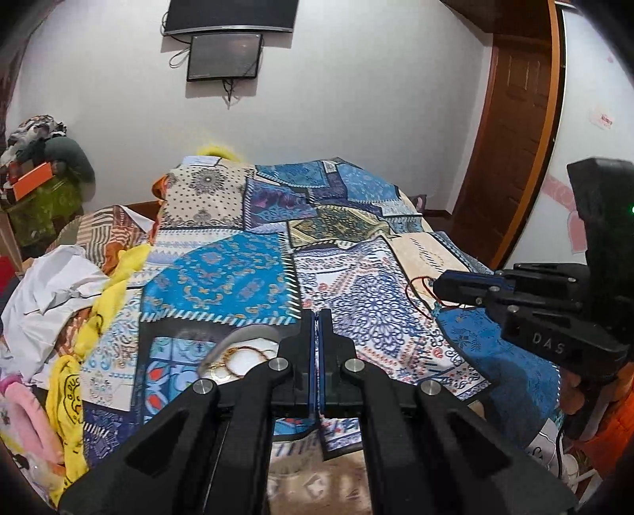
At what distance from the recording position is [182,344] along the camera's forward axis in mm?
237

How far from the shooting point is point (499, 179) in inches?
59.47

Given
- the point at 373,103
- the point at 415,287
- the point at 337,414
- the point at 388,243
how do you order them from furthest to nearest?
the point at 373,103
the point at 388,243
the point at 415,287
the point at 337,414

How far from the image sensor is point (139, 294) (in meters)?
0.270

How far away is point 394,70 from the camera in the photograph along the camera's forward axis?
1267mm

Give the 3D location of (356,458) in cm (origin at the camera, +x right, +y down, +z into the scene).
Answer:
(3.0, 15.7, 13.7)

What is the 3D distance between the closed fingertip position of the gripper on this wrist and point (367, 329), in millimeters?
145

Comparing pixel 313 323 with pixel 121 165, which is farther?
pixel 121 165

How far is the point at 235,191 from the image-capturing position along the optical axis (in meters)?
0.627

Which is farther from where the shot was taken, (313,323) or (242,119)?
(242,119)

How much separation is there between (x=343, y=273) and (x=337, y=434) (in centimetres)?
25.4

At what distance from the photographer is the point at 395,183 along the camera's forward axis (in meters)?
1.864

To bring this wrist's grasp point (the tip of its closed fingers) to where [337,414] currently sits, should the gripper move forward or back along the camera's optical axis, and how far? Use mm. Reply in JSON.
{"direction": "back", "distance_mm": 64}

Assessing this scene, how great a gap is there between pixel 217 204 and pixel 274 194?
184mm

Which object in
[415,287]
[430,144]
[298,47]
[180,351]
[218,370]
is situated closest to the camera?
[218,370]

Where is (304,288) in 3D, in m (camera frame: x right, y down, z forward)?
(-0.020, 0.048, 0.350)

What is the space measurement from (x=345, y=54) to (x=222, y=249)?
1488mm

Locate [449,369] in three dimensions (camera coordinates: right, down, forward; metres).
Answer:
(0.138, 0.119, 0.209)

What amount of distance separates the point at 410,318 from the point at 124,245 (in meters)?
0.937

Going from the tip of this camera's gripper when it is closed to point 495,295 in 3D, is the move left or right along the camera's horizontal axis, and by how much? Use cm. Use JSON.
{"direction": "right", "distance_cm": 11.1}

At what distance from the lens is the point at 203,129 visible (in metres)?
1.186

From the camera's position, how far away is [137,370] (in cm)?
20.9

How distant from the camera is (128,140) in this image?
3.340ft

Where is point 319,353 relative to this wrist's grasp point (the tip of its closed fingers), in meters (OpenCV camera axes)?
(0.001, 0.004, -0.039)

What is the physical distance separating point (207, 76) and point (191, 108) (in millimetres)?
223

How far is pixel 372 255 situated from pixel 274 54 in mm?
1374

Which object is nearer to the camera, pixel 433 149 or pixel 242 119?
pixel 242 119
